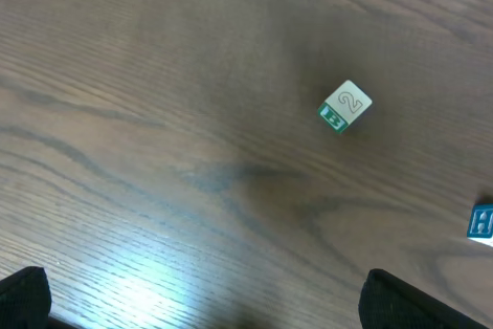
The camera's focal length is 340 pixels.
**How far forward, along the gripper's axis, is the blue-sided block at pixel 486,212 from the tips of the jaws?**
169 mm.

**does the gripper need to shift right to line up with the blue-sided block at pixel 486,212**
Yes.

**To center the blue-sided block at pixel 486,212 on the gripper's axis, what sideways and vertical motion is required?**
Right by 243 mm; down by 89 mm.

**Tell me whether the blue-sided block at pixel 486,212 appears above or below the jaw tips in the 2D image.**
Above.

